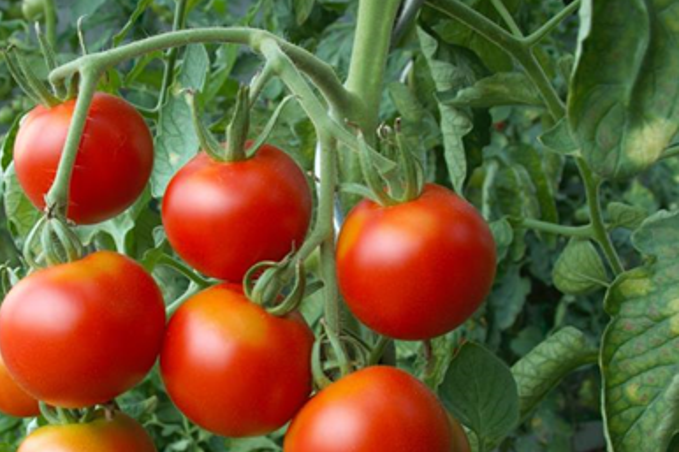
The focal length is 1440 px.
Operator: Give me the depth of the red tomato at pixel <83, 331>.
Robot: about 0.564m
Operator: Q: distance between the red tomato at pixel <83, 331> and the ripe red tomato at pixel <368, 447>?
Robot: about 0.121m
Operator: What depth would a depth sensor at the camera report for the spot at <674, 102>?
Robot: about 0.495m
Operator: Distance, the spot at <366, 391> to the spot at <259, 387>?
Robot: about 0.045m
